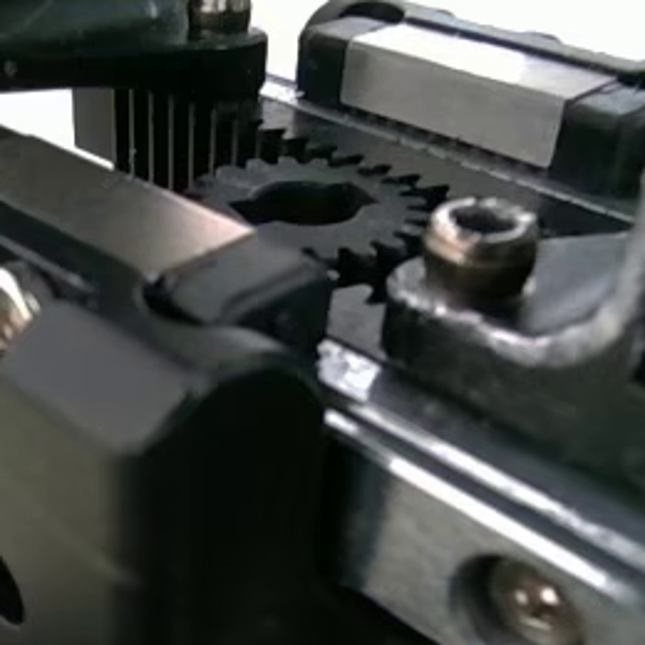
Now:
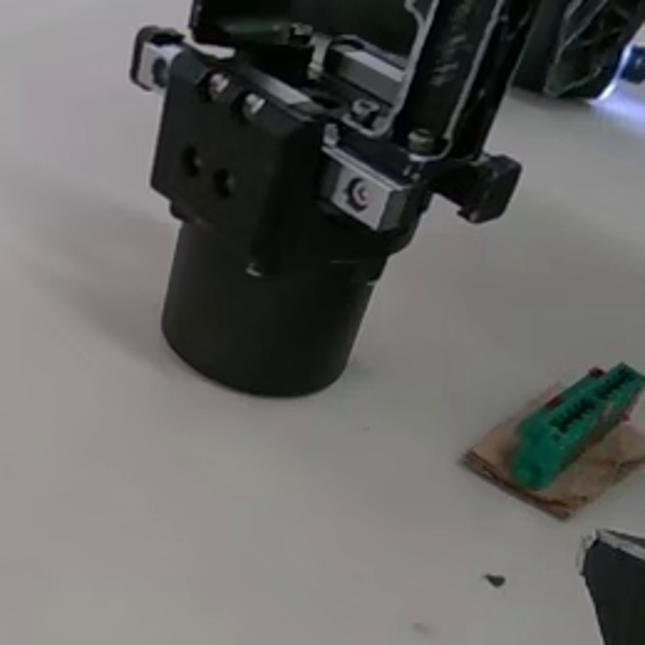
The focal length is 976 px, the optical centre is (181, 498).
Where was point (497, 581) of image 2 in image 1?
out of view
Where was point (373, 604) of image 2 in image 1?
out of view
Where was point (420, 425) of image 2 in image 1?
out of view
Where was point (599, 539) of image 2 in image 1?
on the gripper
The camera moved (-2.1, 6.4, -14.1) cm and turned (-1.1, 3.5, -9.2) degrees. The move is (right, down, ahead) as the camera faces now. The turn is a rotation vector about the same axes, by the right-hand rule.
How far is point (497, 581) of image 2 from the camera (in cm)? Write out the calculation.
Same point in image 1: out of view, so can't triangulate
Depth by eye ≈ 19.6 cm
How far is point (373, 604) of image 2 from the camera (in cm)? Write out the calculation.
Same point in image 1: out of view, so can't triangulate
Depth by eye ≈ 18.4 cm
